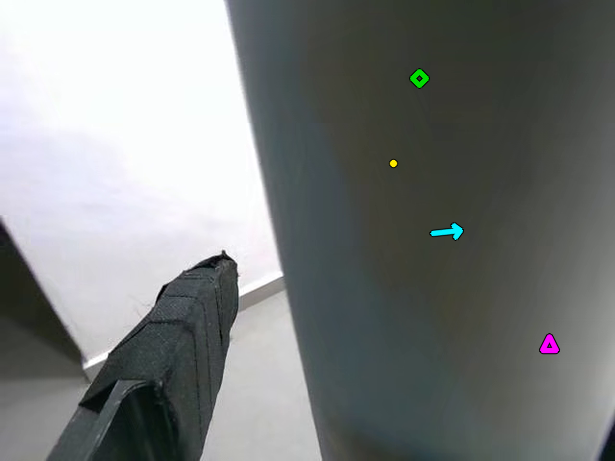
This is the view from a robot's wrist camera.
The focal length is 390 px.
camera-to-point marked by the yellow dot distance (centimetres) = 6
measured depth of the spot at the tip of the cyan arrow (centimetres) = 6
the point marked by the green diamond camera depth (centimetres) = 5
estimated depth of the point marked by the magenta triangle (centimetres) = 6
